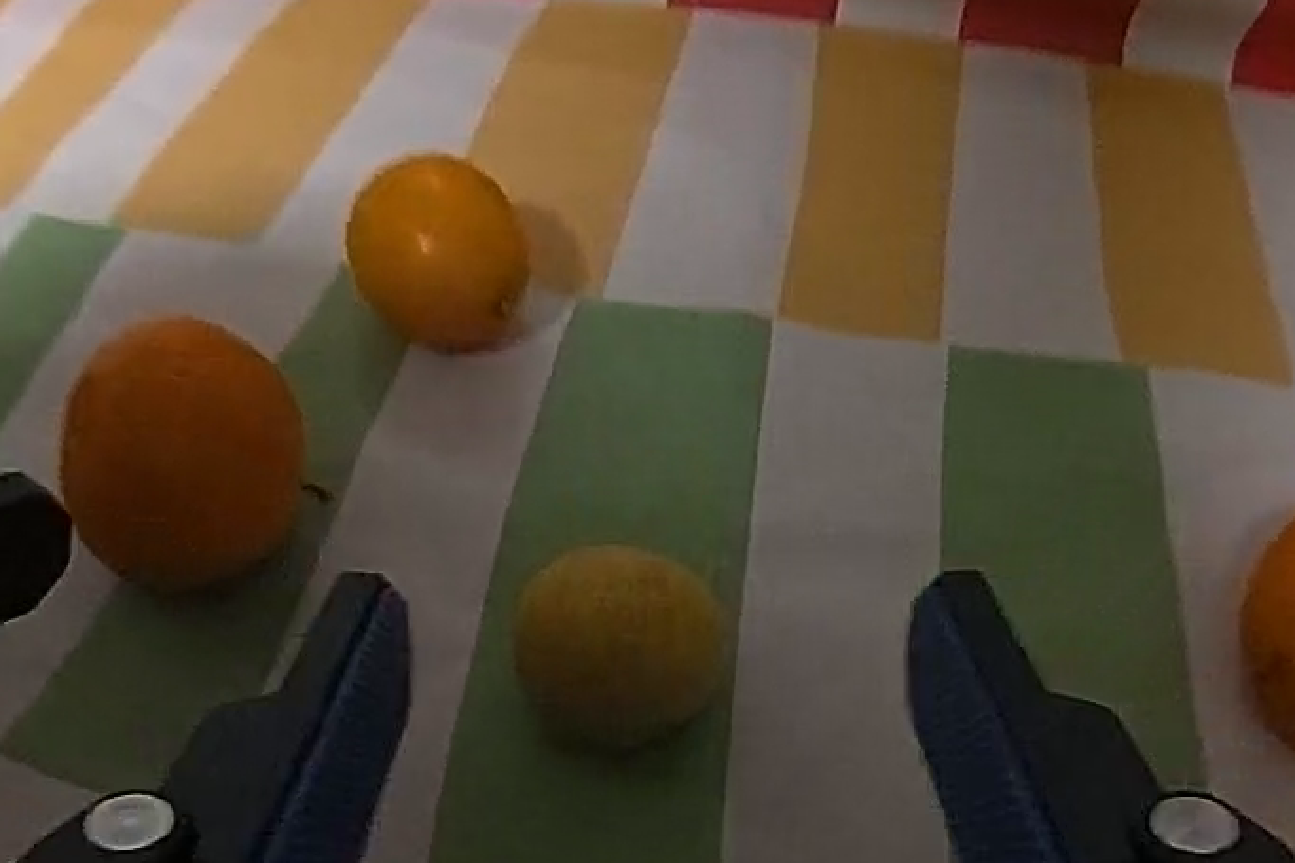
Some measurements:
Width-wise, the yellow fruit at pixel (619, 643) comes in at 28mm.
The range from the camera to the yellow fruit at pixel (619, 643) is 142mm.
